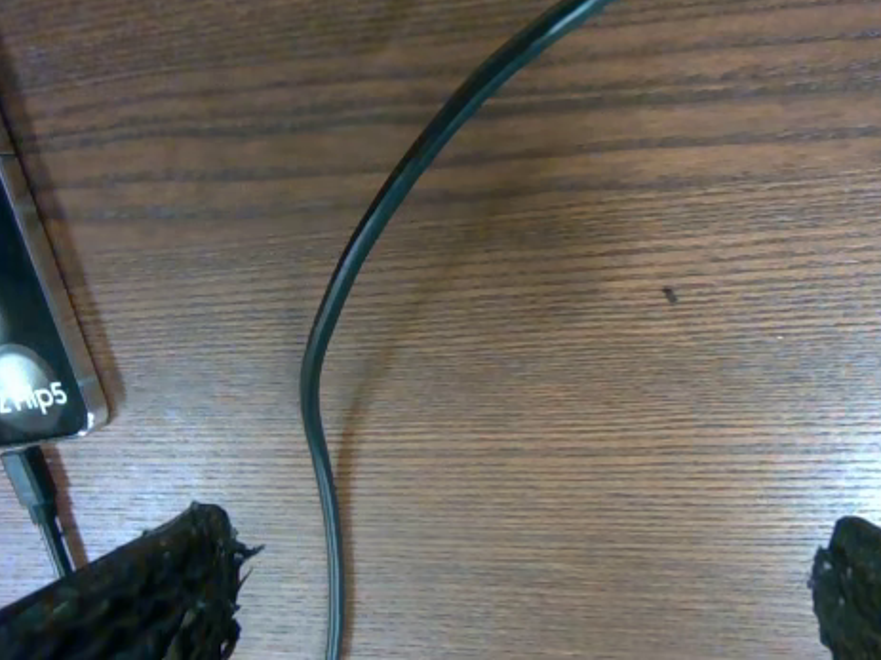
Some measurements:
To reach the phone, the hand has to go left.
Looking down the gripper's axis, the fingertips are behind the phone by 9.0 cm.
